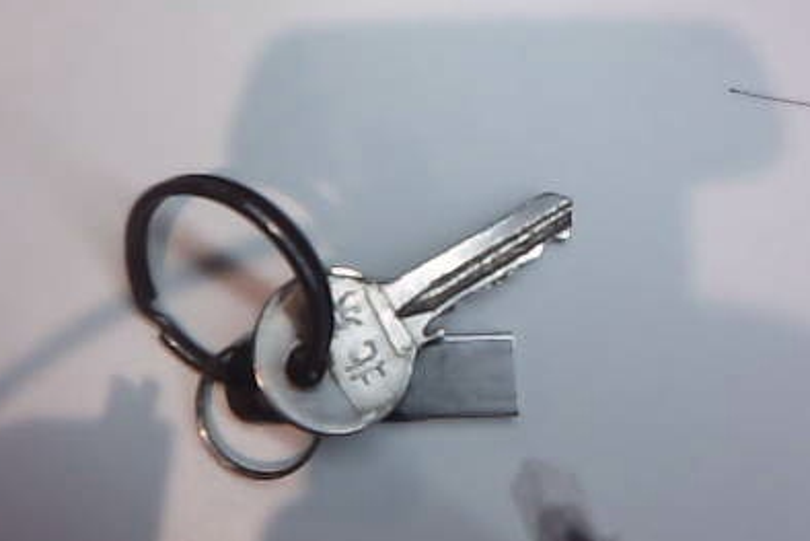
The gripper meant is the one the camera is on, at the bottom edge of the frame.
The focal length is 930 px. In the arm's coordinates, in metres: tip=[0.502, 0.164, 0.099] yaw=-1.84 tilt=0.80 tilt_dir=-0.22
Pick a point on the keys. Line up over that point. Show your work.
Keys: at (340, 330)
Where the gripper would land: (303, 478)
Error right in the image ~ 0.007 m
Error up in the image ~ 0.022 m
Image right, in the arm's axes = (cos(yaw), sin(yaw)) = (cos(-1.84), sin(-1.84)) = (-0.266, -0.964)
Image up, in the arm's axes = (-sin(yaw), cos(yaw)) = (0.964, -0.266)
Move = error right * image right + error up * image up = 0.007 * (-0.266, -0.964) + 0.022 * (0.964, -0.266) = (0.019, -0.013) m
New position = tip + move = (0.502, 0.164) + (0.019, -0.013) = (0.521, 0.151) m
Length of the move = sqrt(0.019**2 + (-0.013)**2) = 0.023 m
Lined up already (within 0.02 m)? 0.023 >= 0.02, so no
